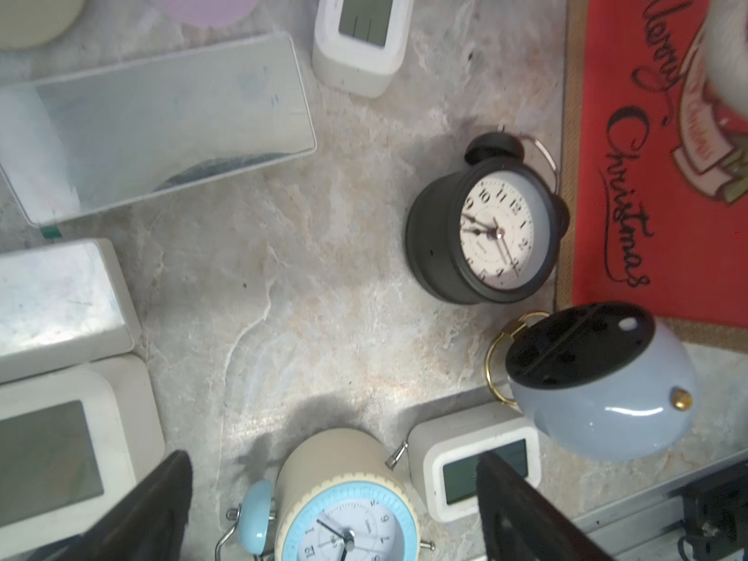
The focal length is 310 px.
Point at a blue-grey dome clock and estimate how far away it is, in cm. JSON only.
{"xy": [602, 403], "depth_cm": 15.4}
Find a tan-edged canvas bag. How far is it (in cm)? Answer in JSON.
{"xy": [685, 242], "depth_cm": 18.0}
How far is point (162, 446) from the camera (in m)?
0.190
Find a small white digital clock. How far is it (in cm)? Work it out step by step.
Position in the image: (359, 43)
Edges: (313, 43), (405, 50)
Apparent size = sqrt((405 - 313)^2 + (50 - 43)^2) = 92 px
Physical size ≈ 5.4 cm
Depth = focal length * physical size / apparent size = 310 * 5.4 / 92 = 18.2 cm
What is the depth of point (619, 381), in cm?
15.3
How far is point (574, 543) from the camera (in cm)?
6.1
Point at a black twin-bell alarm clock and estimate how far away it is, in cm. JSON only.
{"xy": [475, 233], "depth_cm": 19.1}
